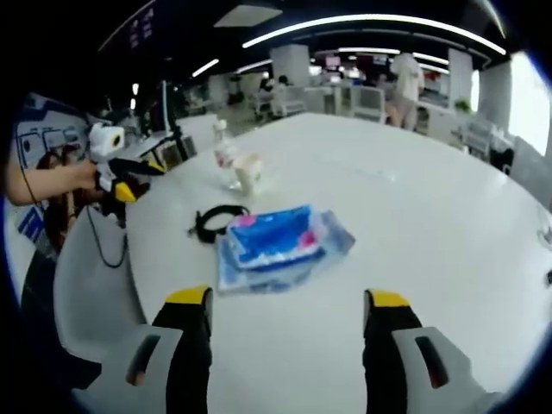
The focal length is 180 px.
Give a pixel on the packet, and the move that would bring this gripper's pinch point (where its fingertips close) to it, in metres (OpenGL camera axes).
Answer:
(274, 243), offset (-0.026, 0.004, -0.150)

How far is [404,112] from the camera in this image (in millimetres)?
1812

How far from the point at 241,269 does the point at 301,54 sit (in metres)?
5.217

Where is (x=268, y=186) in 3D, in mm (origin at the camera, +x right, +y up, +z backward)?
(-39, 58, -447)

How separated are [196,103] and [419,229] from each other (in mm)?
5462

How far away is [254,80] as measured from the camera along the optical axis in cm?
417.2

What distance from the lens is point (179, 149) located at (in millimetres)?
823

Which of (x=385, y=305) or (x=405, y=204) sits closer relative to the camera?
(x=385, y=305)

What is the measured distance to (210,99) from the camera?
4.089m

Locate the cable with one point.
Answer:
(216, 221)

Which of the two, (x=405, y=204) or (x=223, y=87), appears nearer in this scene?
(x=405, y=204)

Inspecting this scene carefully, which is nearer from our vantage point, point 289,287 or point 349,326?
point 349,326

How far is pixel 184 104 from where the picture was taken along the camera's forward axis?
12.618 ft

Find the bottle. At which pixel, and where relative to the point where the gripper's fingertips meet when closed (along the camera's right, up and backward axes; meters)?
(226, 156), offset (-0.149, 0.182, -0.276)

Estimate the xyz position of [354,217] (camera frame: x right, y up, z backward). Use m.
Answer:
(0.131, -0.014, -0.328)

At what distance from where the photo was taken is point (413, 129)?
2021 millimetres

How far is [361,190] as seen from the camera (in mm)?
389

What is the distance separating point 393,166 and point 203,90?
5297 mm

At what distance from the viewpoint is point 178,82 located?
133.38 inches
